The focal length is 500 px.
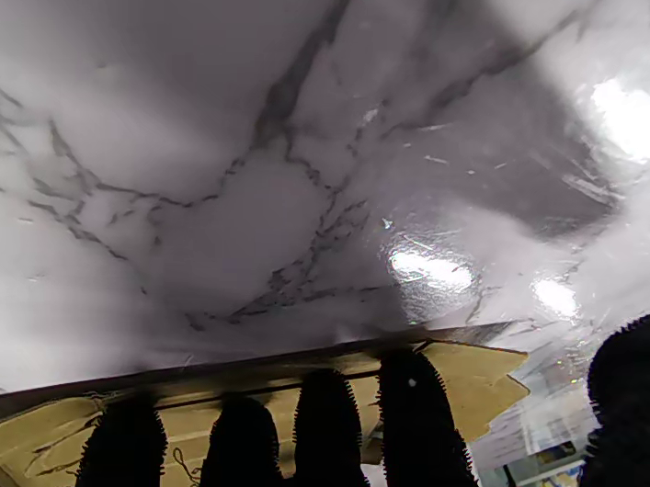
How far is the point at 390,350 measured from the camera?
0.542 ft

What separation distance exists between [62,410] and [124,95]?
0.083 m

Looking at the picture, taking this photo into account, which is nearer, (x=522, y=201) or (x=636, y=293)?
(x=522, y=201)

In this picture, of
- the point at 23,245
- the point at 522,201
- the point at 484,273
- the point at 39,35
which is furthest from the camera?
the point at 484,273

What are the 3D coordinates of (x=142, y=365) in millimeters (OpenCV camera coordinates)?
(-47, 31, 128)

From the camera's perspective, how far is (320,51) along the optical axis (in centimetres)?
6.8

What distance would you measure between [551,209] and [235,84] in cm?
8.6

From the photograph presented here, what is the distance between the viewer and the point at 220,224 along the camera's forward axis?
0.303ft

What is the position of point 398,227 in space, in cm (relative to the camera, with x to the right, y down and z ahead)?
(1.6, -0.3, 11.0)

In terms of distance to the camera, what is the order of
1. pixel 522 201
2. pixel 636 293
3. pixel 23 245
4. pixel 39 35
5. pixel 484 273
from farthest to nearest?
pixel 636 293, pixel 484 273, pixel 522 201, pixel 23 245, pixel 39 35

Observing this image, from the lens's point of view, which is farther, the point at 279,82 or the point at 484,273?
the point at 484,273

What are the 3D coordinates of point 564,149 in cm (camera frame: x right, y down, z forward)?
(4.8, -1.9, 10.2)

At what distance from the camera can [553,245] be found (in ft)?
0.457

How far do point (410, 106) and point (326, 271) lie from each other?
1.90 inches

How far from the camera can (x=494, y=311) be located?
17.1 cm

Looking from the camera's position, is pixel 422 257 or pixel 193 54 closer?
pixel 193 54

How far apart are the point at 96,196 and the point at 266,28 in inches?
1.46

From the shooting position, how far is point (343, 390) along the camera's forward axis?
0.464 feet

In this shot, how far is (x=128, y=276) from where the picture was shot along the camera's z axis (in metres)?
0.098

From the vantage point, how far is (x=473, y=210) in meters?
0.112

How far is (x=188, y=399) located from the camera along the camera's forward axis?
0.429 feet

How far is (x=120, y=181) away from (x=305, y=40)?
35mm

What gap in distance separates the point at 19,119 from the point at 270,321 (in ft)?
0.260
